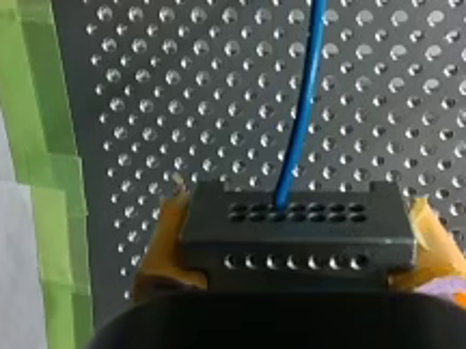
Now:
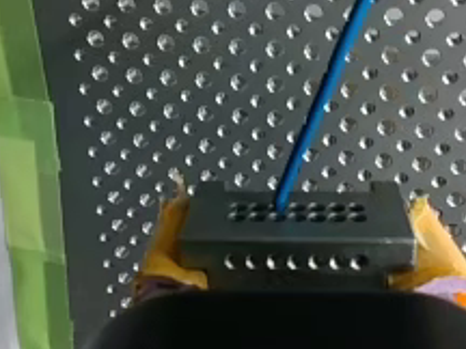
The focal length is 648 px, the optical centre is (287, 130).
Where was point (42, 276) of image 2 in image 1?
[70, 306]
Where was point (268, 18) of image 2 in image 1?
[260, 85]
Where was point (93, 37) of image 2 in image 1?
[115, 103]
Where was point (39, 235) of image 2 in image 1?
[68, 270]
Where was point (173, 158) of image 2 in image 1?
hidden
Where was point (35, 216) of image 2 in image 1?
[64, 253]
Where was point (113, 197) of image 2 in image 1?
[132, 236]
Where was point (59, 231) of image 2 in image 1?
[85, 266]
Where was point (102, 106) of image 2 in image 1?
[123, 160]
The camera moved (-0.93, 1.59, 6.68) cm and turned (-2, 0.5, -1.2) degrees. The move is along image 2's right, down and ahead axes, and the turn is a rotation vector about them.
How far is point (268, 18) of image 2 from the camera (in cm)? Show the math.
In image 1: (260, 85)
Lens distortion: small
With the camera's turn undone = (260, 85) rotated by (2, -0.5, 1.2) degrees = (255, 62)
Disparity in y = 62 - 18 = 44 px
Pixels from centre = 62 - 130 = -68 px
Depth = (focal length · move down - pixels from centre · move ahead) / disparity = (648 · 1.59 - (-68) · 6.68) / 44 = (1030.32 - (-454.24)) / 44 = 1484.56 / 44 = 33.7 cm
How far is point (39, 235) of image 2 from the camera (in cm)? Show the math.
In image 1: (68, 270)
Lens distortion: small
With the camera's turn undone = (68, 270) rotated by (2, -0.5, 1.2) degrees = (61, 242)
Disparity in x = 61 - 39 = 22 px
Pixels from centre = 61 - 287 = -226 px
Depth = (focal length · move right - pixels from centre · move ahead) / disparity = (648 · (-0.93) - (-226) · 6.68) / 22 = (-602.64 - (-1509.68)) / 22 = 907.04 / 22 = 41.2 cm
